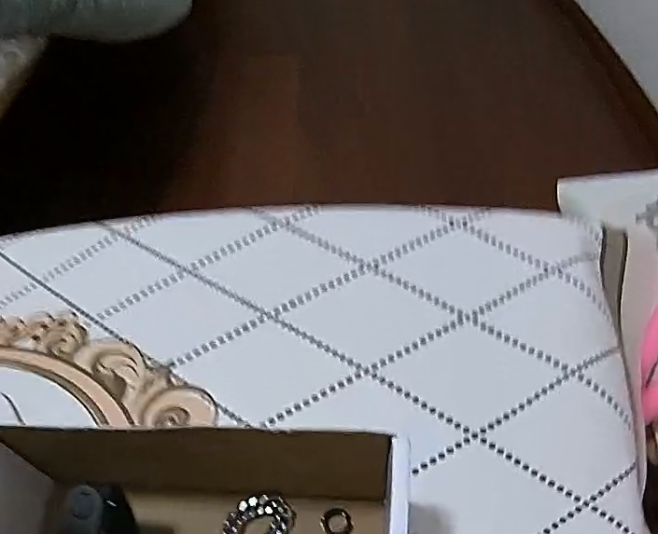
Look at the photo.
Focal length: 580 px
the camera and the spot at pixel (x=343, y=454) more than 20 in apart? No.
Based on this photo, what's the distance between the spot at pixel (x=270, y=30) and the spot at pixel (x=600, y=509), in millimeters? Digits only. 1437
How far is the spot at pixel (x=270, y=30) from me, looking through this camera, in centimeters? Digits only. 143.0
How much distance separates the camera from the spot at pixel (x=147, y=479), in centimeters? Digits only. 23.4
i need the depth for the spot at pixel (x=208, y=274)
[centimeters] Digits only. 33.0
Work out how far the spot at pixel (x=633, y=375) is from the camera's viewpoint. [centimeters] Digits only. 30.9
